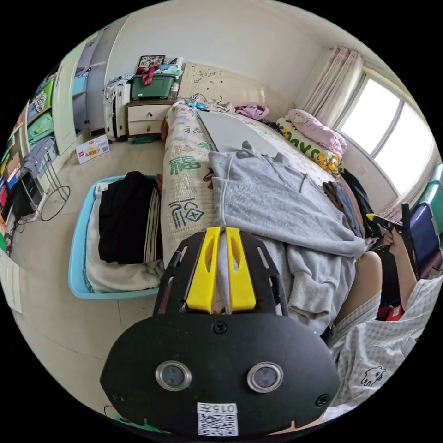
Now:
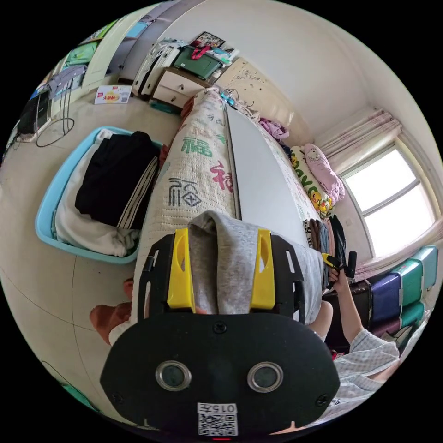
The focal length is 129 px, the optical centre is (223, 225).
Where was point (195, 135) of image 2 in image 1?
[178, 154]
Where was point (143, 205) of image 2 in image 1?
[159, 235]
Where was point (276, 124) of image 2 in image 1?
[252, 106]
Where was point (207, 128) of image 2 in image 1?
[187, 141]
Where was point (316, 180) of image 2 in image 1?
[314, 141]
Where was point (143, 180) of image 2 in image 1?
[151, 212]
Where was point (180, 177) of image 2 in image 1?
[177, 199]
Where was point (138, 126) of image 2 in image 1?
[128, 167]
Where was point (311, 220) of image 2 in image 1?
[324, 183]
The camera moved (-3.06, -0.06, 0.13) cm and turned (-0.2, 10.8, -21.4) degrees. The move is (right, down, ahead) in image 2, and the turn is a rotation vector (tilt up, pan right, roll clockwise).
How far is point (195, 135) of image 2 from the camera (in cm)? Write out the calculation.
Same point in image 1: (178, 154)
Lens distortion: too large to triangulate
Estimated depth ≈ 35.3 cm
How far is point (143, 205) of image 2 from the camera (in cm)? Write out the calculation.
Same point in image 1: (159, 235)
Lens distortion: too large to triangulate
Estimated depth ≈ 37.9 cm
